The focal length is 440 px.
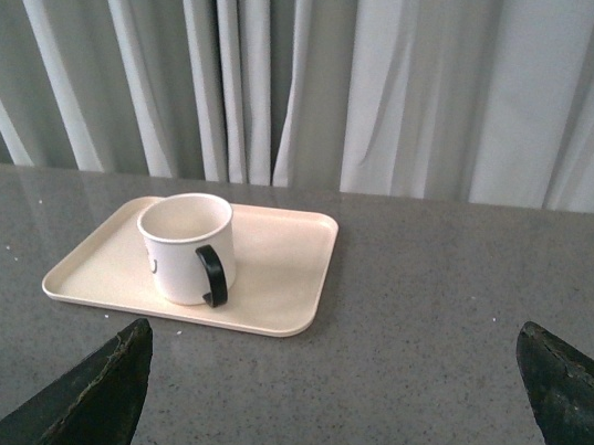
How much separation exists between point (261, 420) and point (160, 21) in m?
0.55

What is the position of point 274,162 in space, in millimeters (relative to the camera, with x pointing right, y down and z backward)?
(-34, -93, -692)

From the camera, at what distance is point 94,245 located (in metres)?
0.56

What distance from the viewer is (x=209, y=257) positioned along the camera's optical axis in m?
0.41

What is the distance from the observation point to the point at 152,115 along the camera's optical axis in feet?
2.23

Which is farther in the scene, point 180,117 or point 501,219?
point 180,117

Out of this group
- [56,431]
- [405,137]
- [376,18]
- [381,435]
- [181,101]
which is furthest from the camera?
[181,101]

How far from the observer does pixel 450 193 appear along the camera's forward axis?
2.176 ft

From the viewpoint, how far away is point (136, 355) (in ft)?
0.29

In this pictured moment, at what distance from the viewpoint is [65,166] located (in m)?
0.80

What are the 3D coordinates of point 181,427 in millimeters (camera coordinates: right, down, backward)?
(-90, 162, -340)

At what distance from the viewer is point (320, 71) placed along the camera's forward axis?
1.974ft

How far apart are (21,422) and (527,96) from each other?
0.61m

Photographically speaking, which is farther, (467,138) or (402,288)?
(467,138)

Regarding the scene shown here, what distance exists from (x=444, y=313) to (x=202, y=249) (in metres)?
0.25

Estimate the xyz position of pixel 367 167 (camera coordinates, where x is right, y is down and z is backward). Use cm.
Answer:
(10.3, -8.0, -64.6)

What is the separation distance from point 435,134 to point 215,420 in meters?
0.45

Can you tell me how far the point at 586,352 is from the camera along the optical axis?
40.1 centimetres

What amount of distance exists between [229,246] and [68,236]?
0.866 ft

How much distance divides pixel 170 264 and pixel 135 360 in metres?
0.35

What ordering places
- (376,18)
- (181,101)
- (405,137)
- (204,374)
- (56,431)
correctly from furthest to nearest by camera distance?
1. (181,101)
2. (405,137)
3. (376,18)
4. (204,374)
5. (56,431)

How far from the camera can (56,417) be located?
0.07 meters

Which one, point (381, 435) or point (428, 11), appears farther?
point (428, 11)
